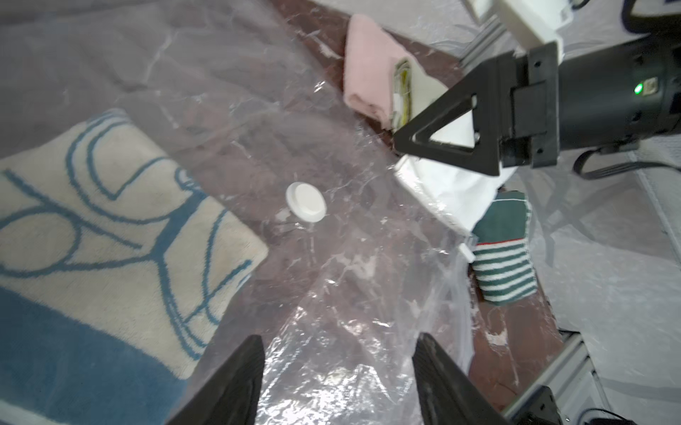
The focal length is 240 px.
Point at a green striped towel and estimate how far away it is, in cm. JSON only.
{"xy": [502, 264], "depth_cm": 42.1}
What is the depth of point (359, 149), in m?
0.386
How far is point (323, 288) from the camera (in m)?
0.293
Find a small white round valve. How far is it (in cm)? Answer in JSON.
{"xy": [306, 201], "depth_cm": 30.8}
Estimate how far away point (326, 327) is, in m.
0.281
